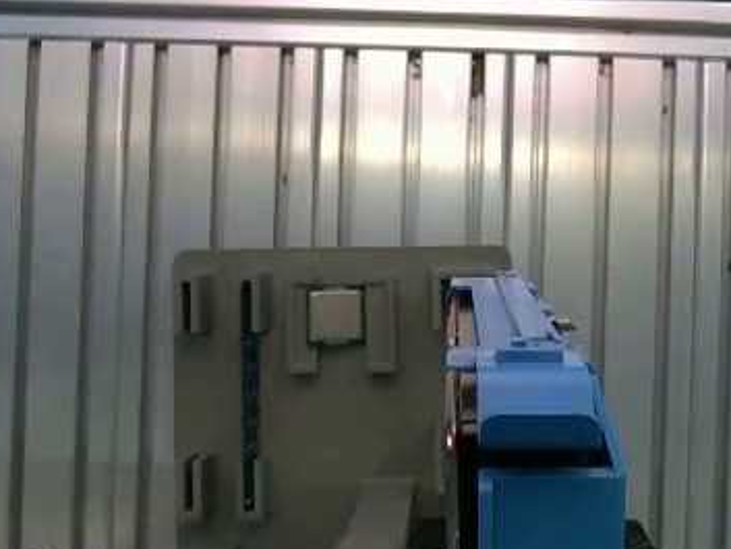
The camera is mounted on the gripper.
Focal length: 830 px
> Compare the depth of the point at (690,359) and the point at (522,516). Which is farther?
point at (690,359)
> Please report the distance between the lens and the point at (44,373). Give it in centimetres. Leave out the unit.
54.3
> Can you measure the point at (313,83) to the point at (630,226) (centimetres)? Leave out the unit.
21.8
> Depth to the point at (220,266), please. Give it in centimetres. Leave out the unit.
51.8
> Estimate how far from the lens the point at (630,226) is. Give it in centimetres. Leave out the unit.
49.7
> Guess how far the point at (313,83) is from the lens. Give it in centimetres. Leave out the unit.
51.9
